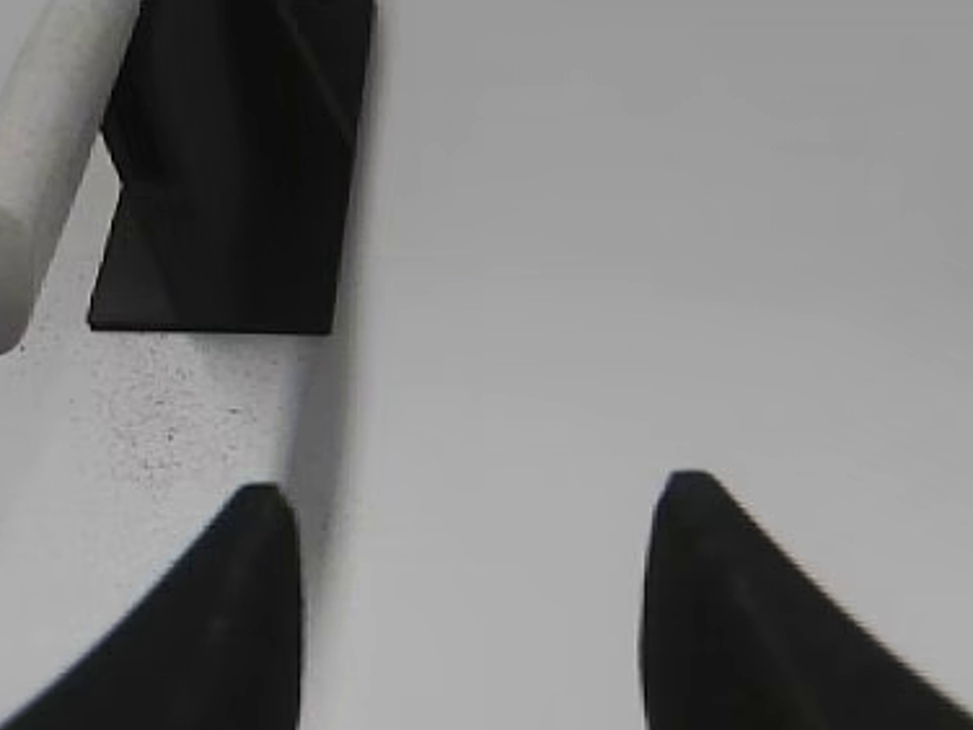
the stand at (x=239, y=133) horizontal side vs hand: left
remaining end effector advance to the stand at (x=239, y=133) (millimetres): 285
